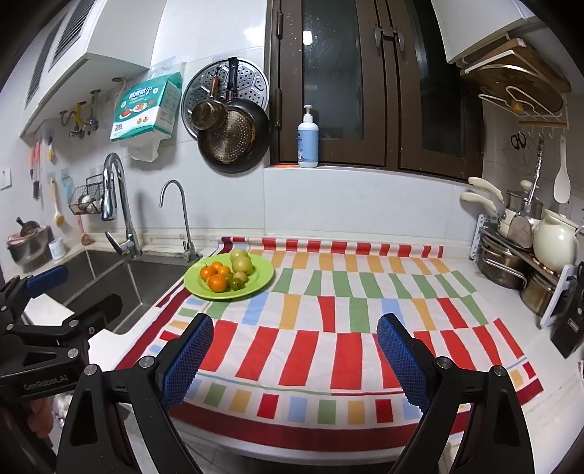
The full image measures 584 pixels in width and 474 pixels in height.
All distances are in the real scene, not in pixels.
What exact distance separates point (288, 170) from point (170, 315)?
48.2 centimetres

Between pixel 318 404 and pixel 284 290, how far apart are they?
279 millimetres

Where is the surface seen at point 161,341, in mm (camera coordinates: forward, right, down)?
(321, -234, 159)

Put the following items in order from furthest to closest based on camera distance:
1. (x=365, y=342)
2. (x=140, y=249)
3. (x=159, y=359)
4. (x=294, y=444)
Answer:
(x=140, y=249), (x=365, y=342), (x=294, y=444), (x=159, y=359)

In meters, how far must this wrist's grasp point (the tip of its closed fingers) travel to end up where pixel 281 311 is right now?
0.304

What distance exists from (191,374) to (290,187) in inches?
23.68

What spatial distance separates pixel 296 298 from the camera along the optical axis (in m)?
0.463

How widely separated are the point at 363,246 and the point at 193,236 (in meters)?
0.556

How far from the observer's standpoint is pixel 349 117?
0.596 meters

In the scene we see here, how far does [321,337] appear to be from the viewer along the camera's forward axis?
0.356 meters

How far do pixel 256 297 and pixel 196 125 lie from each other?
471 millimetres

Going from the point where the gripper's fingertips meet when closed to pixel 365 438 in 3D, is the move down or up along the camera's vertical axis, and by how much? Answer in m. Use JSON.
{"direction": "down", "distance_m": 0.182}

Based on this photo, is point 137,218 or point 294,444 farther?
point 137,218

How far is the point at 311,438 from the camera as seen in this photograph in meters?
0.191

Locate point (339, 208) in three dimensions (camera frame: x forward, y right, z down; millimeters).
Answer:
(640, 128, -123)

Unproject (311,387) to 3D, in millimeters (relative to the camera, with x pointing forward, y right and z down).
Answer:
(264, 21, 184)

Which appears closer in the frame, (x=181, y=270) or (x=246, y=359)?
(x=246, y=359)

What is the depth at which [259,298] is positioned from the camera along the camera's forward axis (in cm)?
45.9

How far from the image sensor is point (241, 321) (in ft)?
1.273

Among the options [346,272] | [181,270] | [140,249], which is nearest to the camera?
[346,272]

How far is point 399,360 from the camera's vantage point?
8.2cm

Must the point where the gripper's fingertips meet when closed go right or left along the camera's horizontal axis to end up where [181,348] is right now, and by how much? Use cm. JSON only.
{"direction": "left", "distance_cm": 4.8}

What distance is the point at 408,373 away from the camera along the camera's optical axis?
0.072 m

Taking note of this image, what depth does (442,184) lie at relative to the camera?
0.564m

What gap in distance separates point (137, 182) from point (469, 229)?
1217 mm

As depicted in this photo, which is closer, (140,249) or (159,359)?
(159,359)

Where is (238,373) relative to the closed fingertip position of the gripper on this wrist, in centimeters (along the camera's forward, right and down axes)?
(15.2, -8.3, 14.0)
